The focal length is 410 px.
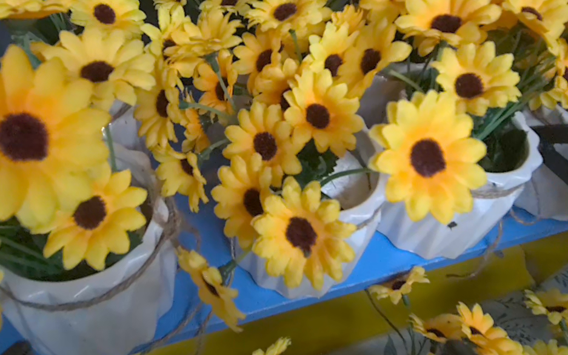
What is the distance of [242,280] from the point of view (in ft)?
0.868

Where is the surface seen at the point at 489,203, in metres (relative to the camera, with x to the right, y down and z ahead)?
(0.117, 0.012, 0.257)

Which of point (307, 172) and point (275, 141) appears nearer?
point (275, 141)

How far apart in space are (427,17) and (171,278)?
175mm

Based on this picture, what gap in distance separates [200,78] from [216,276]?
0.355 ft

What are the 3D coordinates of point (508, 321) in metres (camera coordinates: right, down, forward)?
(0.214, 0.127, 0.445)

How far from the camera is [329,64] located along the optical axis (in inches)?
8.07

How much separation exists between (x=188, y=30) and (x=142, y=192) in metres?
0.078

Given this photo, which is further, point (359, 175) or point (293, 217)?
point (359, 175)

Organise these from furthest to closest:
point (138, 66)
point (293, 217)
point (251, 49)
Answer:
point (251, 49), point (293, 217), point (138, 66)

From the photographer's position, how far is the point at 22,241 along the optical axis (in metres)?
0.157

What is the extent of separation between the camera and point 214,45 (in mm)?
162

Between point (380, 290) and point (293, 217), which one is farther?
point (380, 290)

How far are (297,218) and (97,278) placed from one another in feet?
0.286

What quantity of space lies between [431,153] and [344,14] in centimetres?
10.3

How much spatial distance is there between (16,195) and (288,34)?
0.163 meters

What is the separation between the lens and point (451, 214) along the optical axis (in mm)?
134

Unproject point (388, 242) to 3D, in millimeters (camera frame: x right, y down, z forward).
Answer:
(70, 40, 302)

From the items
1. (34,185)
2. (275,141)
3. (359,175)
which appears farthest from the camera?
(359,175)

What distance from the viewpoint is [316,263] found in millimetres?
159

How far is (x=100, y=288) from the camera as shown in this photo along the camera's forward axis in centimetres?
16.9

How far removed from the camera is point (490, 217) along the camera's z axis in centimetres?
27.0

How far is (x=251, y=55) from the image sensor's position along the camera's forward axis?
0.684ft
